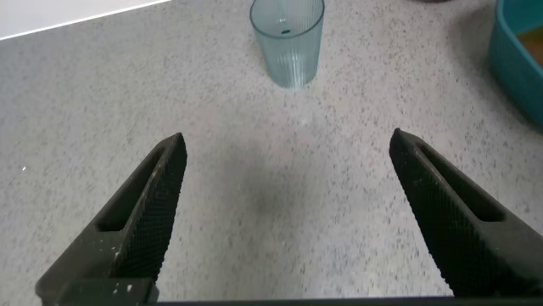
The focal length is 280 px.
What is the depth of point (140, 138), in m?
0.404
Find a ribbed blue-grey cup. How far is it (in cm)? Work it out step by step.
Position in the image: (287, 20)
Opposite edges: (259, 44), (319, 44)
Span in pixels = 319 - 259 = 60 px
True span ~ 7.1 cm
Distance = focal length * true span / span in pixels = 280 * 7.1 / 60 = 33.1 cm
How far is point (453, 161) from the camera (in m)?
0.322
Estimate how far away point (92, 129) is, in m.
0.424
